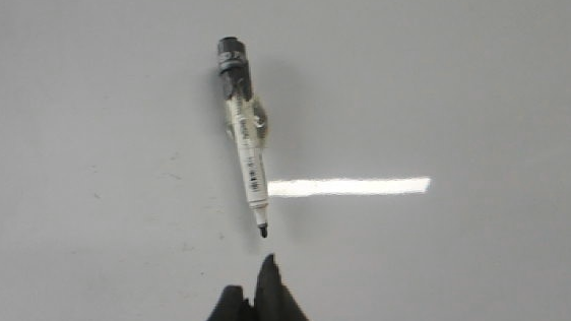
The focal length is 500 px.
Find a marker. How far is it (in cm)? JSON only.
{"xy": [244, 112], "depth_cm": 33.2}
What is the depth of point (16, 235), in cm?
34.9
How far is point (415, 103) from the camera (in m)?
0.360
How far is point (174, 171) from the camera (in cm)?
35.4
